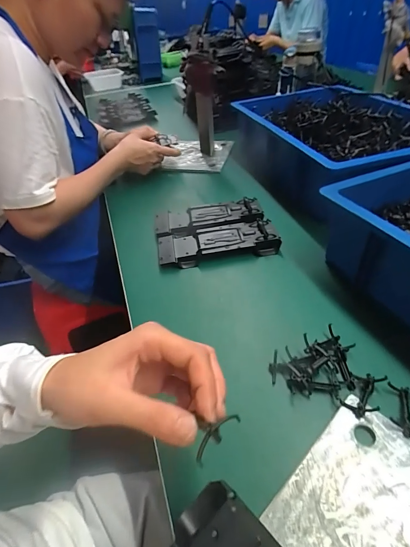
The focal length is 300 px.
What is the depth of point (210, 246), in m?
0.488
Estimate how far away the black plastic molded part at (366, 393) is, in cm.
30.0
